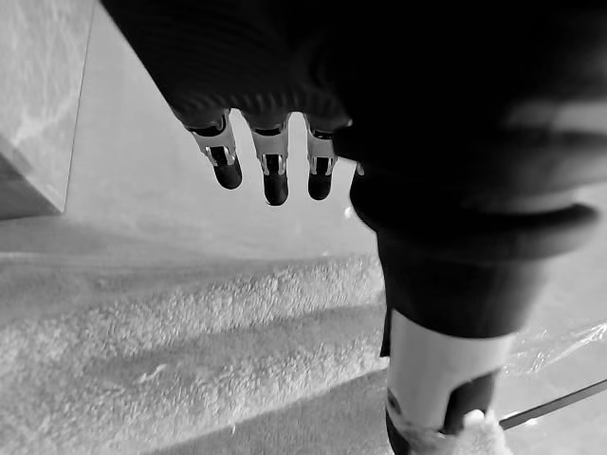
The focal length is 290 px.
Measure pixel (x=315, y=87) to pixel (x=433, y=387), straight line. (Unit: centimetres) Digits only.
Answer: 8.0
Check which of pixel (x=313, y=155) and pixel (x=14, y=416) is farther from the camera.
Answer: pixel (x=313, y=155)
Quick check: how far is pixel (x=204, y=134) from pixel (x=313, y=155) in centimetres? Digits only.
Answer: 6.0
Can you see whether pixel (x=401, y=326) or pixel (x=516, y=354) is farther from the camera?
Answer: pixel (x=516, y=354)
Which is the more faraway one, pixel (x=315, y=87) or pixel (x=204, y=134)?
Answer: pixel (x=204, y=134)
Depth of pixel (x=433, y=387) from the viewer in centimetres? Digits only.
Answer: 7.5
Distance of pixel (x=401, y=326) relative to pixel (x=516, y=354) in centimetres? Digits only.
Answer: 23.5
